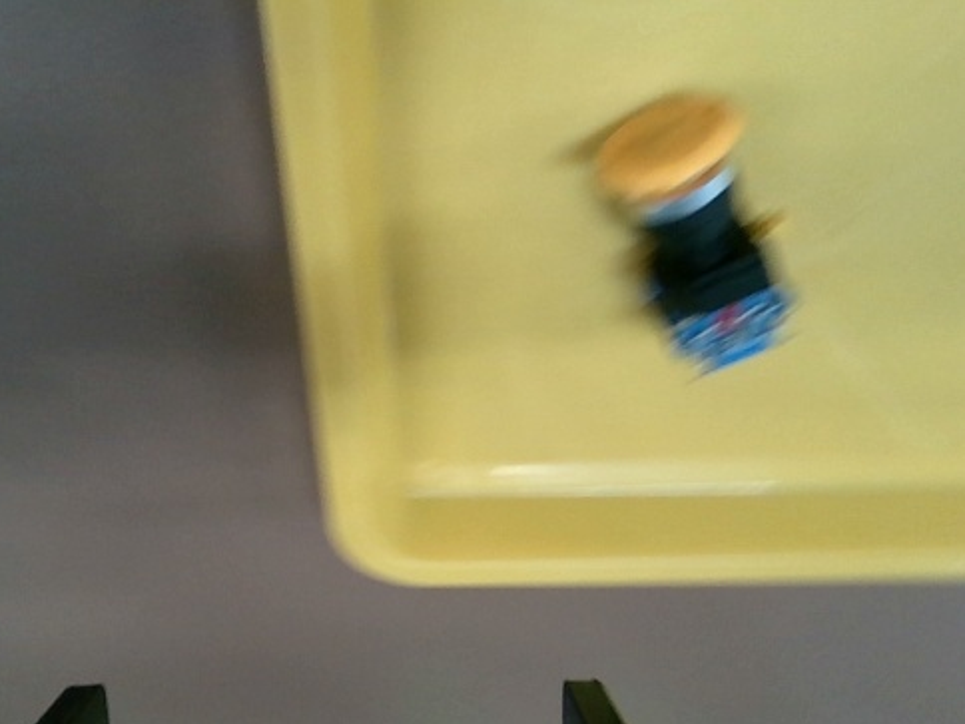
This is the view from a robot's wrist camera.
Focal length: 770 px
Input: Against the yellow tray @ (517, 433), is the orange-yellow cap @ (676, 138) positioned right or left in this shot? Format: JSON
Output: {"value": "right"}
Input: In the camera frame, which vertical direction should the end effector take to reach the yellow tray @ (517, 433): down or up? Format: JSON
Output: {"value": "up"}
